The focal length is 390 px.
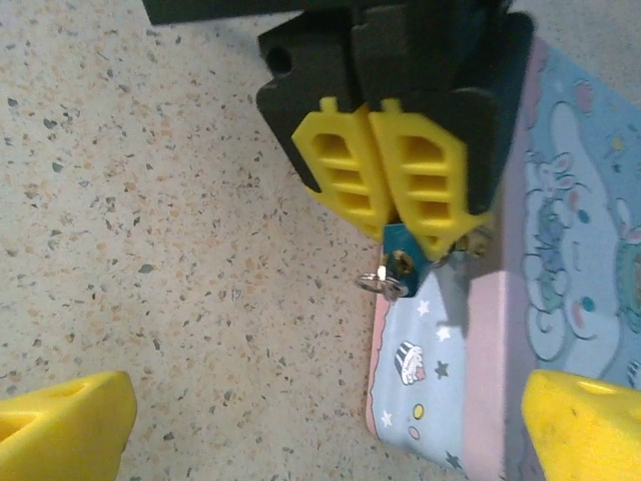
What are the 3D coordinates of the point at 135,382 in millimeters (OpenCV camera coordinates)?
(-68, 50, 141)

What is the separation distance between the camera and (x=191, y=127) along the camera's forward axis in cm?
16.7

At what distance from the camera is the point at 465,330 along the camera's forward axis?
0.137 meters

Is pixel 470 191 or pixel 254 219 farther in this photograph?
pixel 254 219

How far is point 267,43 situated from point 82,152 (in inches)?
4.02

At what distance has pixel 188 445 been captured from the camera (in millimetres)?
145

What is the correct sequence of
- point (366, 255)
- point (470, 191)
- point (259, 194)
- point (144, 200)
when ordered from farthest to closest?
1. point (366, 255)
2. point (259, 194)
3. point (144, 200)
4. point (470, 191)

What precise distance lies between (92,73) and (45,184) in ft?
0.160

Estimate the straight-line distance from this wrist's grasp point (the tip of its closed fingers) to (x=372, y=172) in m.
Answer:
0.055

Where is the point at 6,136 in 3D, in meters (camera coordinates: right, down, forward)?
(-0.111, -0.038, 0.136)

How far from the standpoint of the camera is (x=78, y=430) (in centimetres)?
7.5

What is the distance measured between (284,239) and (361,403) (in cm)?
8.3

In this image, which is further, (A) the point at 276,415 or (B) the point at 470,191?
(A) the point at 276,415

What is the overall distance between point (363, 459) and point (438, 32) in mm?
173

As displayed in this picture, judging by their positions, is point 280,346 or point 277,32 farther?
point 280,346

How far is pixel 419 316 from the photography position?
0.160 meters

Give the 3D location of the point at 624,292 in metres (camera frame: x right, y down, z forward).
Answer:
(0.123, 0.019, 0.158)

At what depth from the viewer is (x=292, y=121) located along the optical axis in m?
0.094

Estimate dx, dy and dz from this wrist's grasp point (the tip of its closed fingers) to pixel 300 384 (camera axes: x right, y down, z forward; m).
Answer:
(-0.010, 0.026, 0.076)

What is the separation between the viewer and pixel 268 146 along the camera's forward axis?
18.2cm

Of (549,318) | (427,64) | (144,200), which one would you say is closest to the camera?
(427,64)

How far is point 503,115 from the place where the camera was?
7.3 cm

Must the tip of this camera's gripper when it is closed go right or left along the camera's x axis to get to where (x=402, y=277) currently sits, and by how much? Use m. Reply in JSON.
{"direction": "right", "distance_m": 0.023}

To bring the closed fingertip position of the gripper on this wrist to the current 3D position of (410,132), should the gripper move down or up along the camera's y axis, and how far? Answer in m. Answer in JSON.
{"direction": "up", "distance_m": 0.058}

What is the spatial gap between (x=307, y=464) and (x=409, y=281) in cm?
9.8

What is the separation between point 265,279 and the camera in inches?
6.70

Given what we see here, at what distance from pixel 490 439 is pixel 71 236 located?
0.516 ft
